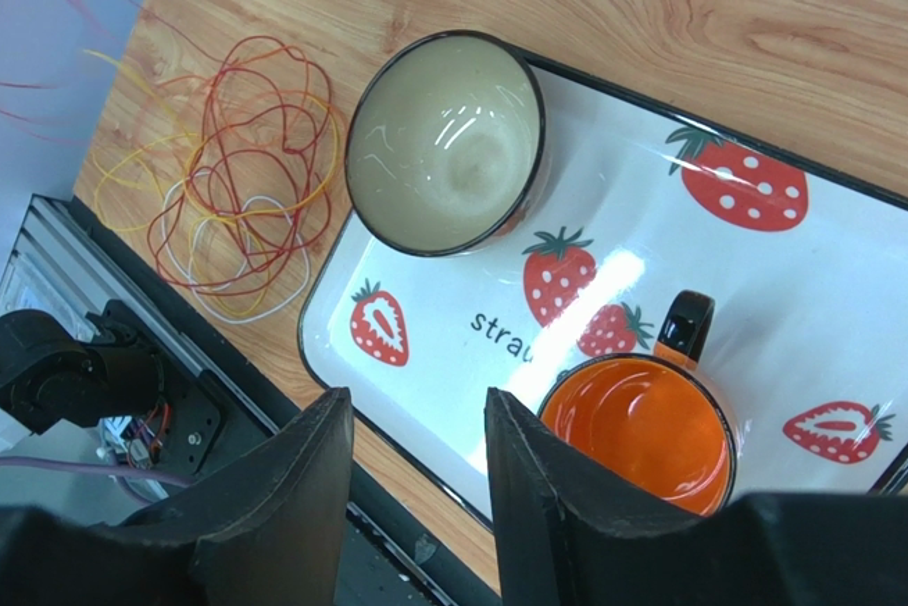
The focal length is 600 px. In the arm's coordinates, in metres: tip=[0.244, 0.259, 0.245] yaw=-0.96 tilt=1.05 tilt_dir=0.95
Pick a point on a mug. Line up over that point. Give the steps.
Mug: at (633, 409)
Going straight down, the gripper lands at: (597, 387)
Offset right in the image ~ 0.008 m
Offset up in the image ~ -0.013 m
Image right, in the arm's axes = (cos(yaw), sin(yaw)) = (cos(-0.96), sin(-0.96)) = (0.574, -0.819)
Image up, in the arm's axes = (-sin(yaw), cos(yaw)) = (0.819, 0.574)
Move = offset right * image right + offset up * image up = 0.008 * (0.574, -0.819) + (-0.013) * (0.819, 0.574) = (-0.006, -0.014) m
New position = tip + move = (0.244, 0.259) + (-0.006, -0.014) = (0.238, 0.245) m
Length of the move = sqrt((-0.006)**2 + (-0.014)**2) = 0.015 m
Lined up to begin with (within 0.02 m)? 0.015 < 0.02, so yes
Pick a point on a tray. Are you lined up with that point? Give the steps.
Tray: at (860, 346)
Going straight down, the gripper lands at: (597, 387)
Offset right in the image ~ 0.116 m
Offset up in the image ~ 0.019 m
Image right, in the arm's axes = (cos(yaw), sin(yaw)) = (cos(-0.96), sin(-0.96)) = (0.574, -0.819)
Image up, in the arm's axes = (-sin(yaw), cos(yaw)) = (0.819, 0.574)
Move = offset right * image right + offset up * image up = 0.116 * (0.574, -0.819) + 0.019 * (0.819, 0.574) = (0.082, -0.084) m
New position = tip + move = (0.244, 0.259) + (0.082, -0.084) = (0.326, 0.175) m
Length of the move = sqrt(0.082**2 + (-0.084)**2) = 0.117 m
Lined up (within 0.02 m)? 0.117 >= 0.02, so no
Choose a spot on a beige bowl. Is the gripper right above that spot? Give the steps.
Beige bowl: at (449, 121)
Going straight down, the gripper lands at: (597, 387)
Offset right in the image ~ -0.096 m
Offset up in the image ~ 0.170 m
Image right, in the arm's axes = (cos(yaw), sin(yaw)) = (cos(-0.96), sin(-0.96)) = (0.574, -0.819)
Image up, in the arm's axes = (-sin(yaw), cos(yaw)) = (0.819, 0.574)
Move = offset right * image right + offset up * image up = -0.096 * (0.574, -0.819) + 0.170 * (0.819, 0.574) = (0.084, 0.176) m
New position = tip + move = (0.244, 0.259) + (0.084, 0.176) = (0.328, 0.435) m
Length of the move = sqrt(0.084**2 + 0.176**2) = 0.195 m
Lined up (within 0.02 m)? 0.195 >= 0.02, so no
